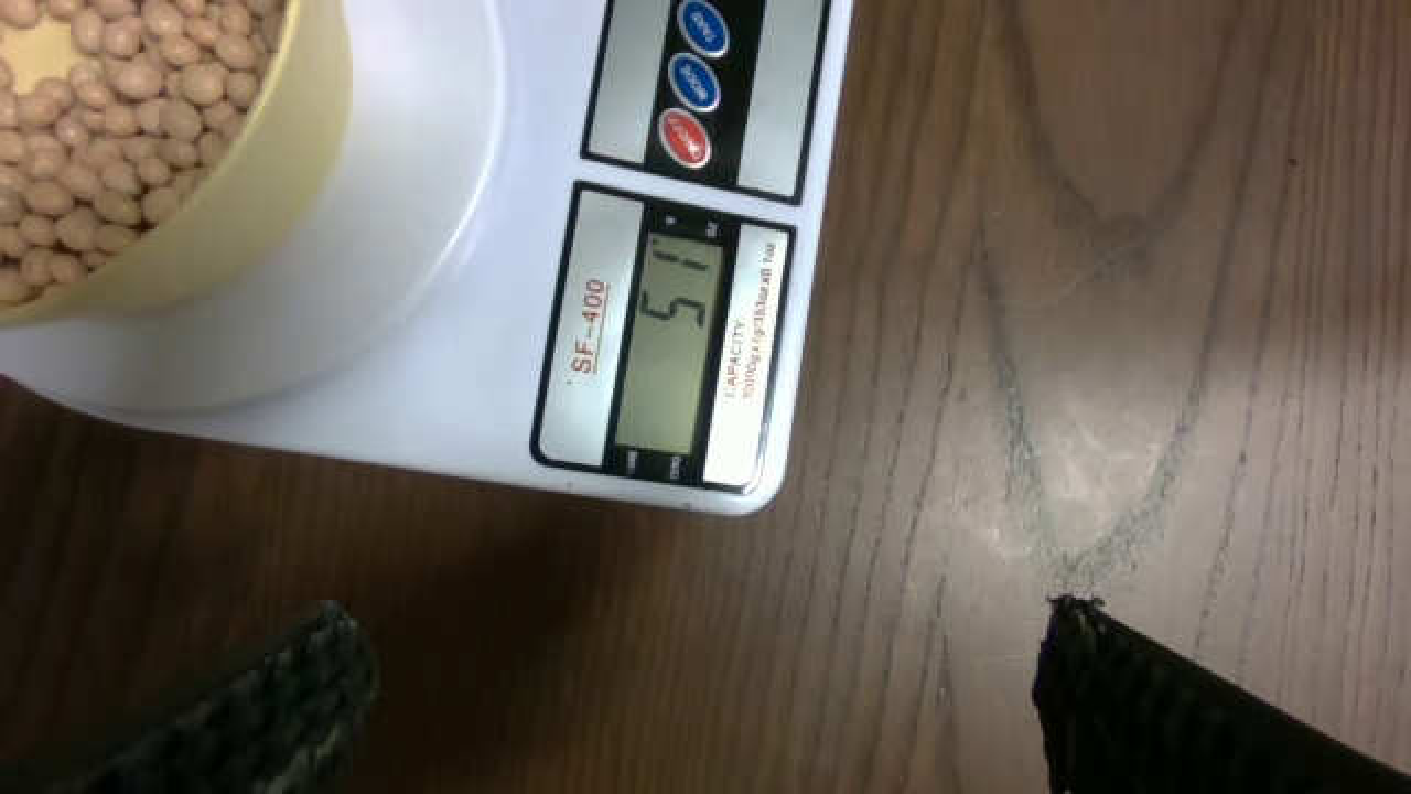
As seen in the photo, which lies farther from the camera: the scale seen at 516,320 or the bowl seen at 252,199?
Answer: scale
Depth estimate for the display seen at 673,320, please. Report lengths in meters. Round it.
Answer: 0.17
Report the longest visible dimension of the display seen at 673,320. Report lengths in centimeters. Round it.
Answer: 5
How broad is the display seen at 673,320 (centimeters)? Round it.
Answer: 2
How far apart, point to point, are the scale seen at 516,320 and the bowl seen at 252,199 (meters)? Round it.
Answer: 0.06
